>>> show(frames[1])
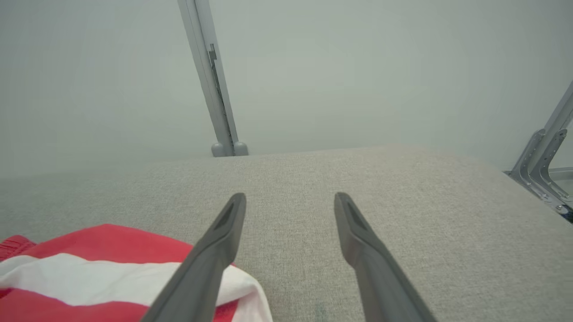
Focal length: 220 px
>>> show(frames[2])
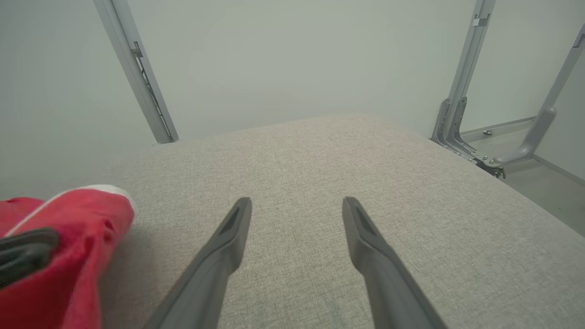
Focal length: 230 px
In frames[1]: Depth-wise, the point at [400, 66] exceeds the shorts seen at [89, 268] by 0.400 m.
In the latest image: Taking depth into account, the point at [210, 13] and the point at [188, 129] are 0.310 m apart.
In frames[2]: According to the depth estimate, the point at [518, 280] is 0.148 m from the camera.
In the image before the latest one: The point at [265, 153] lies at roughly 0.714 m from the camera.
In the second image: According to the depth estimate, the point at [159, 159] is 0.319 m from the camera.
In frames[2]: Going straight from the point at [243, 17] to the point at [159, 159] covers 0.457 m.
